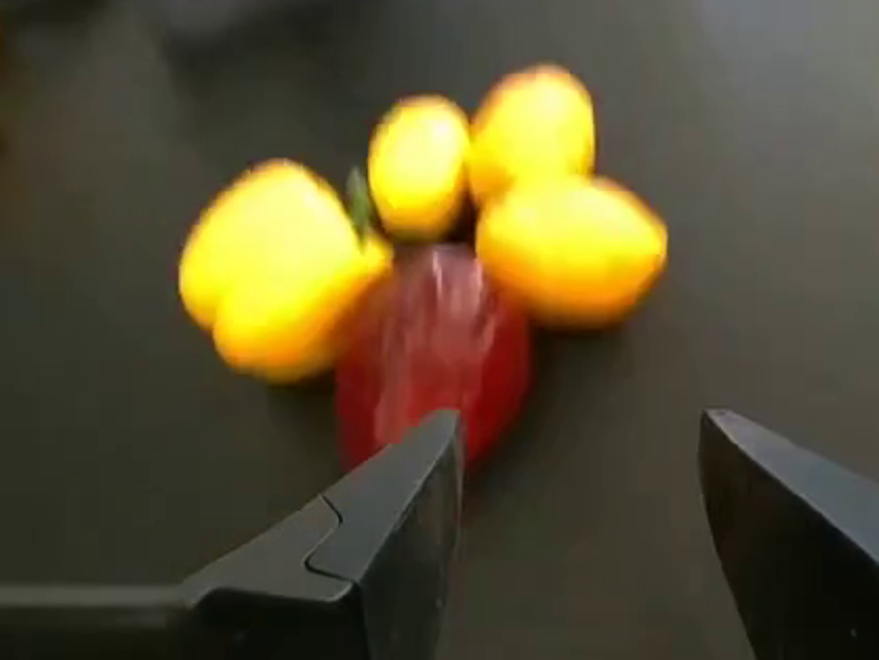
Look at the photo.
left or right the red pepper near x=436, y=356: left
range to the yellow lemon near x=421, y=137 from gripper tips: 0.25m
the red pepper near x=436, y=356 distance along gripper axis: 0.14m
the yellow bell pepper near x=280, y=263 z distance from camera: 0.28m
the yellow bell pepper near x=280, y=263 L-R distance from jaws: left 0.12m
